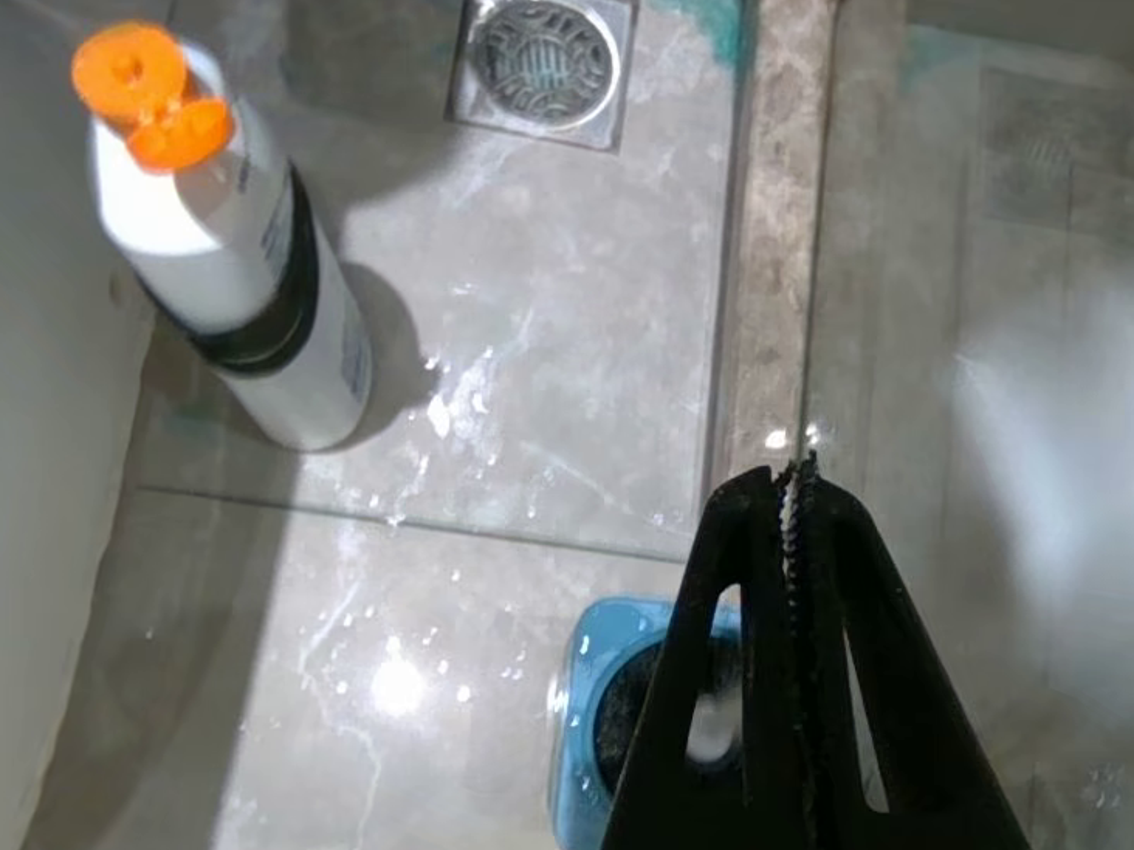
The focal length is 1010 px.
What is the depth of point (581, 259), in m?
0.569
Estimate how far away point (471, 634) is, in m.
0.523
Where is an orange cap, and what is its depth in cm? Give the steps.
Position in the image: (130, 68)
Opposite edges: (115, 125), (186, 68)
Size in pixels = √((186 - 115)² + (125 - 68)²) = 91 px
Physical size ≈ 2.6 cm
Distance from the camera = focal length × physical size / size in pixels = 1010 × 2.6 / 91 = 28.9 cm
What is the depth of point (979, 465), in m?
0.572
